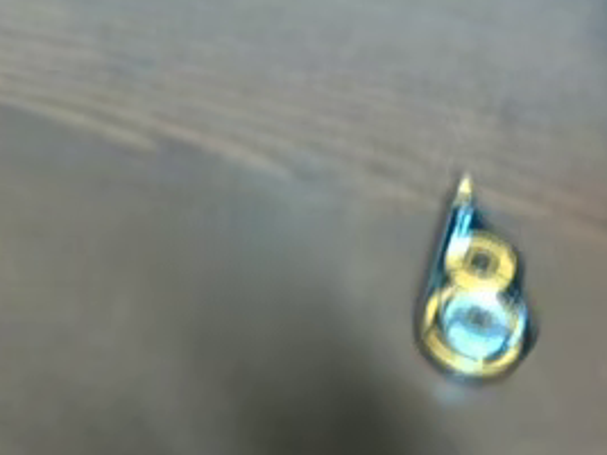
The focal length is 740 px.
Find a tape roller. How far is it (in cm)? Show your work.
Location: (474, 320)
Edge pixels: (426, 277), (522, 277)
Apparent size = 522 − 426 = 96 px
Physical size ≈ 3.8 cm
Distance = focal length × physical size / apparent size = 740 × 3.8 / 96 = 29.3 cm
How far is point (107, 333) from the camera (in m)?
0.276
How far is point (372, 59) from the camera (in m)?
0.374
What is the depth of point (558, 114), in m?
0.371
